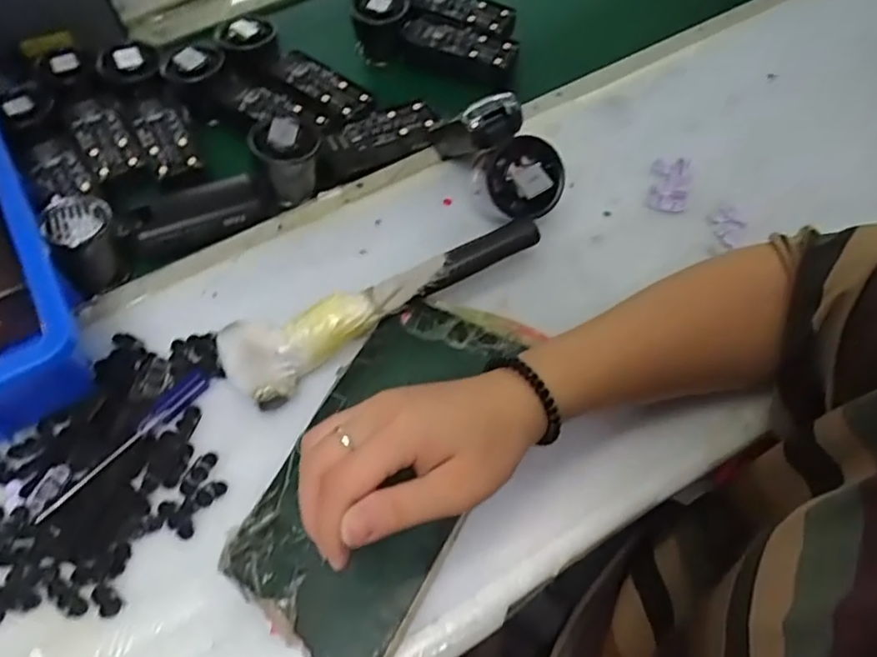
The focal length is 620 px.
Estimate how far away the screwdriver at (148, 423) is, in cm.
39.0
